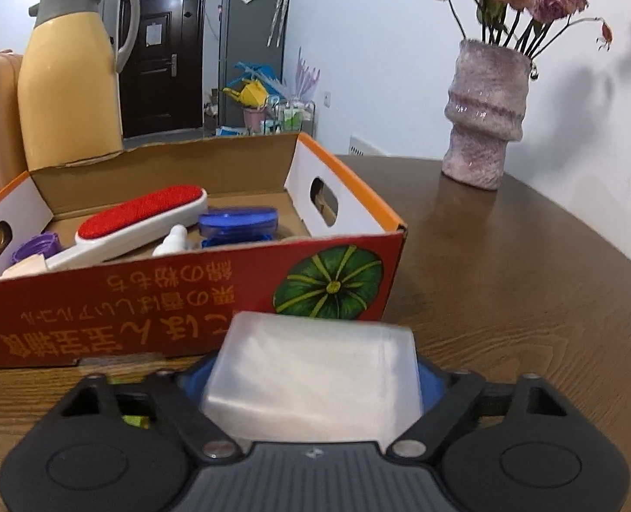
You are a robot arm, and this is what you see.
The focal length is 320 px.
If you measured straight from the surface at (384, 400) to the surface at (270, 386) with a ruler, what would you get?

1.5 in.

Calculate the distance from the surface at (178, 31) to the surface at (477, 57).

167.8 in.

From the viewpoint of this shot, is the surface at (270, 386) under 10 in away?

Yes.

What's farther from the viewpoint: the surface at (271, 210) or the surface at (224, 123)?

The surface at (224, 123).

